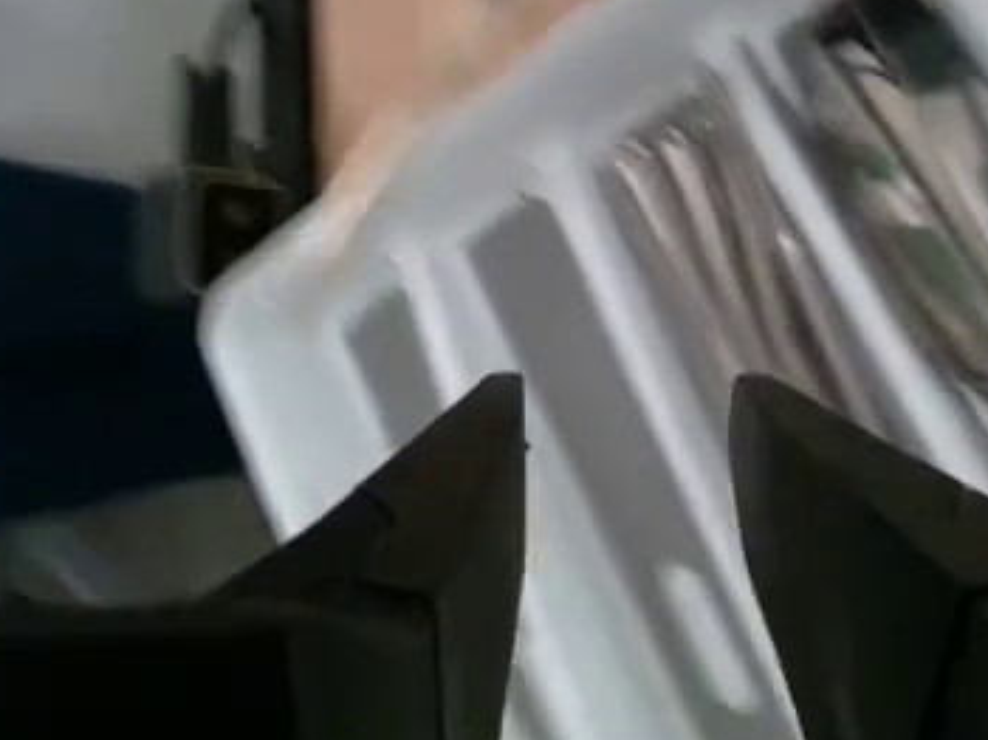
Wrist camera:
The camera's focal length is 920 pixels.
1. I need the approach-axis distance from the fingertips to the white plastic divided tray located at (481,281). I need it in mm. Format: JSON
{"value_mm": 188}
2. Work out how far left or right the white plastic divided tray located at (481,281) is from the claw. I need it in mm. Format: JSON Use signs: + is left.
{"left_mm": 34}
